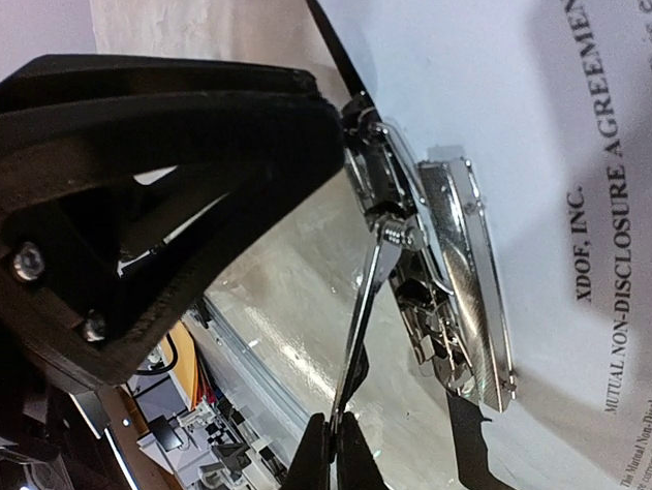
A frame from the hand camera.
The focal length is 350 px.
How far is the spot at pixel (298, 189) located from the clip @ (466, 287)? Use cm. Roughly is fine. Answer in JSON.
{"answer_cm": 4}
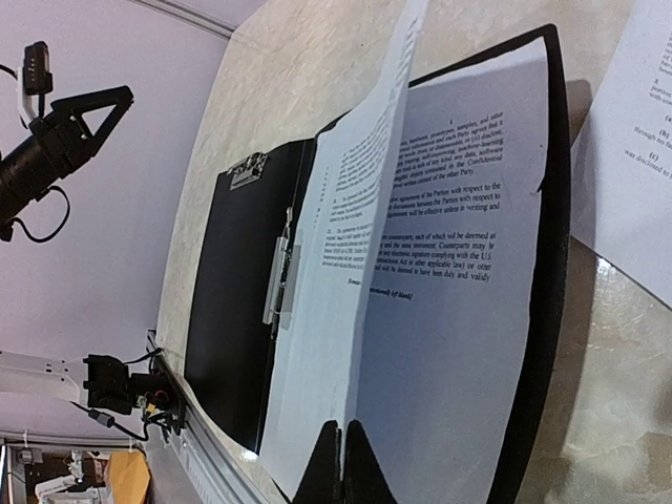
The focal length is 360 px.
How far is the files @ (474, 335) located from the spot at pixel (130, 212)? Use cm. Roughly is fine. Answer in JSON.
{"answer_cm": 72}
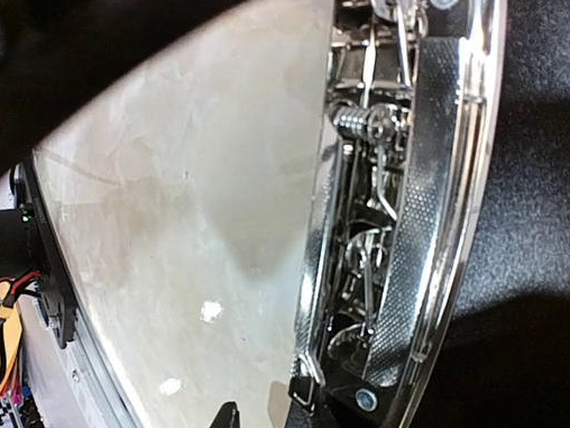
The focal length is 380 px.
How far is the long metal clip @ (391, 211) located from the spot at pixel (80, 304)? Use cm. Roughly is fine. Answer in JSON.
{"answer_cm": 23}
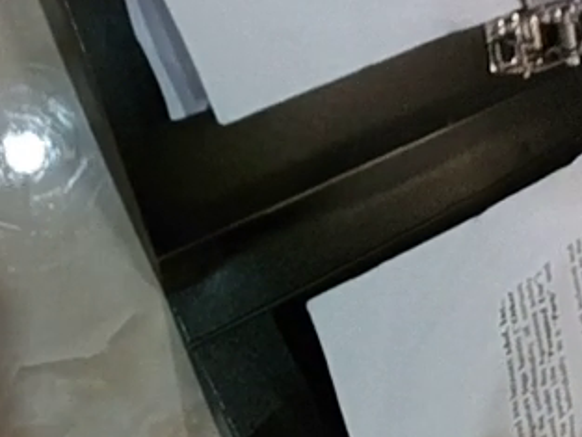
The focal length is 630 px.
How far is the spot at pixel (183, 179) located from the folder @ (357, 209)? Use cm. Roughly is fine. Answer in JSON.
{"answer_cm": 4}
